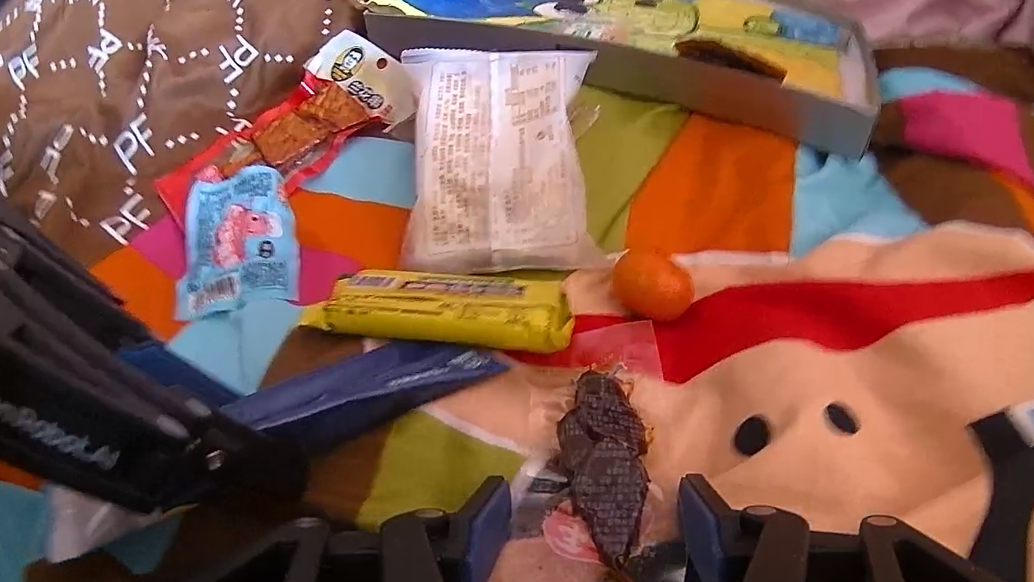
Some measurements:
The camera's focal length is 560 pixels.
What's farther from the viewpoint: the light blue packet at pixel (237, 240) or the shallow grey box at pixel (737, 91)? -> the shallow grey box
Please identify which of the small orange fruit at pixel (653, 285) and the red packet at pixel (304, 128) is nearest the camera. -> the small orange fruit
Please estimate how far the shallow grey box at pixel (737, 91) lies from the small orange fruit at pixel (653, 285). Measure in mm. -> approx. 138 mm
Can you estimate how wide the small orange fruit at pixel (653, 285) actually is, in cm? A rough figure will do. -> approx. 4 cm
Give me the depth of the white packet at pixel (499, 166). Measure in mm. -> approx. 244 mm
